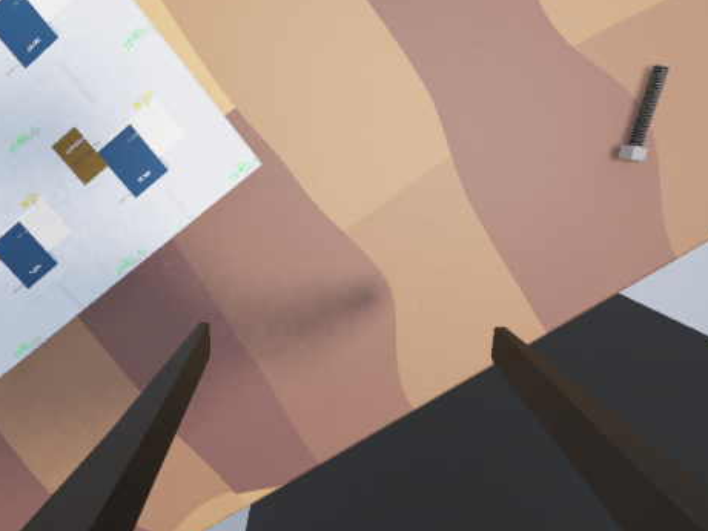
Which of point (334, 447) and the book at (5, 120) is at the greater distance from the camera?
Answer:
point (334, 447)
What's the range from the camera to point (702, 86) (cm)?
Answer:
23.0 cm
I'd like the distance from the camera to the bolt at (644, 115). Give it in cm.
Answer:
22.5 cm
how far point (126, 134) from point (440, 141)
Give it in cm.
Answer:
12.8 cm
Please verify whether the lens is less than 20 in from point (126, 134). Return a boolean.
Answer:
true
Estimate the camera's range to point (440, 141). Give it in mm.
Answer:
228 mm
